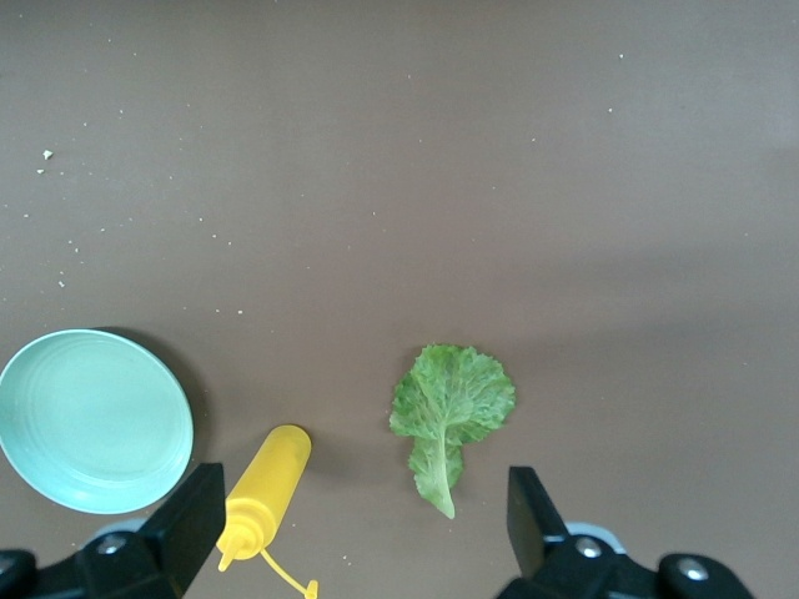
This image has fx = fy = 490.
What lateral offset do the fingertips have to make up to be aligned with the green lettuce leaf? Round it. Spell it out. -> Right by six centimetres
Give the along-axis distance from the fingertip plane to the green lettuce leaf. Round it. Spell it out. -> Thirty centimetres
